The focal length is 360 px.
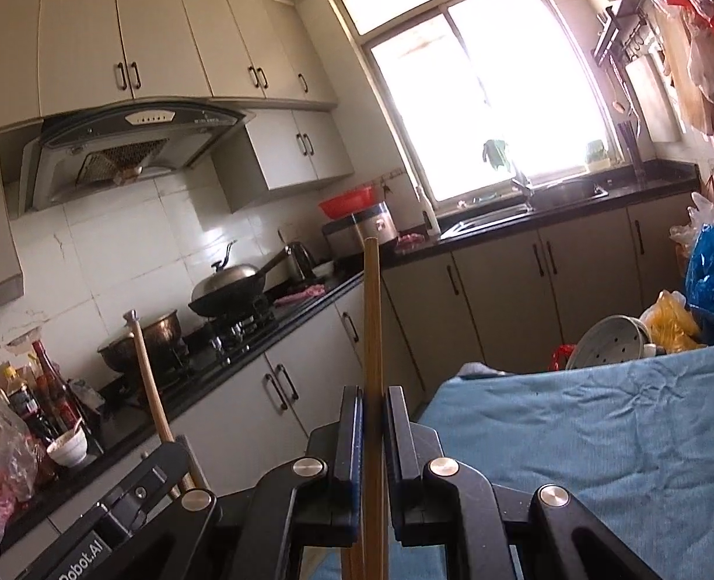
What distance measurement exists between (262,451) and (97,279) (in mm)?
871

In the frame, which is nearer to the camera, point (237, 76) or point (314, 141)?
point (237, 76)

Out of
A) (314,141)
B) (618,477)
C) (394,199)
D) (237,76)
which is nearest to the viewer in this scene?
(618,477)

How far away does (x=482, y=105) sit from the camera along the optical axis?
5.442 feet

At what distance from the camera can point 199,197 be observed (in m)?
1.525

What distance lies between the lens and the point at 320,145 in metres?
1.849

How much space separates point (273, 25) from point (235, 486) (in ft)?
7.132

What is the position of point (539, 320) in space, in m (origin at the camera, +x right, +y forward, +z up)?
(0.726, 1.296, -0.115)

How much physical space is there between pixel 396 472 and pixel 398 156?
6.590 feet

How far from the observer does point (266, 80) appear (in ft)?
4.825

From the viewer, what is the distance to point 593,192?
45.97 inches

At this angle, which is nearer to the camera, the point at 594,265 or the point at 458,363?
the point at 594,265

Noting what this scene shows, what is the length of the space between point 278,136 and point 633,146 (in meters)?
1.693

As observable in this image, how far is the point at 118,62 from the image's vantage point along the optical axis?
862 mm

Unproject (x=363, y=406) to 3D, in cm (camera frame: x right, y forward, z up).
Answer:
(0.2, 11.5, -3.9)

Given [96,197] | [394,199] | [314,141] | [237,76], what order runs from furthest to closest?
[394,199]
[314,141]
[237,76]
[96,197]

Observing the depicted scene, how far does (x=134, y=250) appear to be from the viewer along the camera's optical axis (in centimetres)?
122.4

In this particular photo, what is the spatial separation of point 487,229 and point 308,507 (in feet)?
4.476

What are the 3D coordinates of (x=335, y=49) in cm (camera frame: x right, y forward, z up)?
(-14.1, 181.9, 146.4)

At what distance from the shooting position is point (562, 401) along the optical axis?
1.202ft

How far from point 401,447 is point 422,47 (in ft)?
7.155

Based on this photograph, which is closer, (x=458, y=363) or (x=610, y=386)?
(x=610, y=386)

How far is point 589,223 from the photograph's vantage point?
1.067 m
